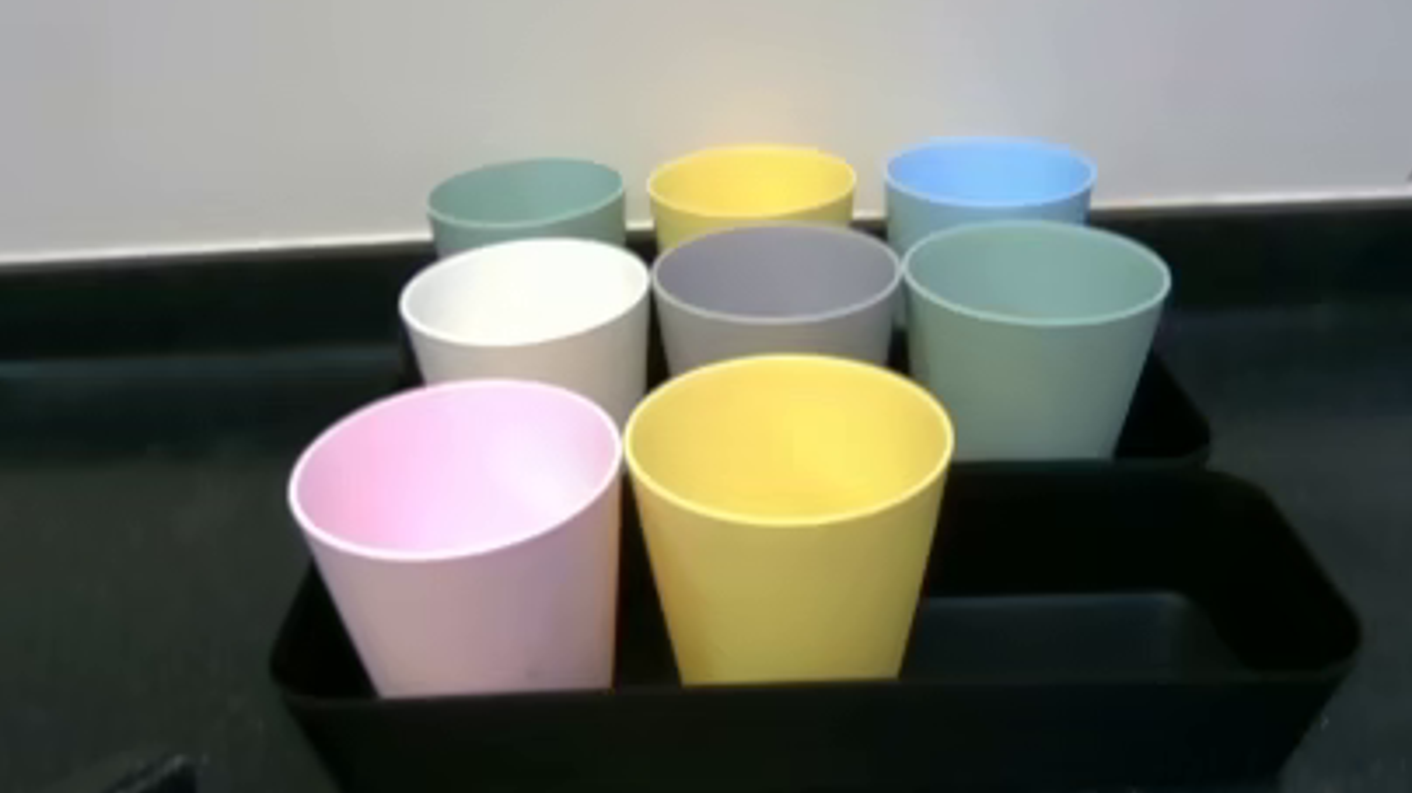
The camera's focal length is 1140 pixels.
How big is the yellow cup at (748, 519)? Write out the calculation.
Real span ≈ 6.4 cm
Opposite edges: (639, 523), (933, 513)
Span in the image = √((933 − 639)² + (523 − 513)²) = 294 px
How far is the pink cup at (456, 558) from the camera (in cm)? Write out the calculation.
Real span ≈ 7.8 cm
Opposite edges: (456, 386), (456, 693)
Span in the image = 693 − 386 = 307 px
Depth = focal length × real span / span in the image = 1140 × 7.8 / 307 = 29.0 cm
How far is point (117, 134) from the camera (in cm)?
47.2
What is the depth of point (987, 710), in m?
0.265
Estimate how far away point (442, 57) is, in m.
0.453
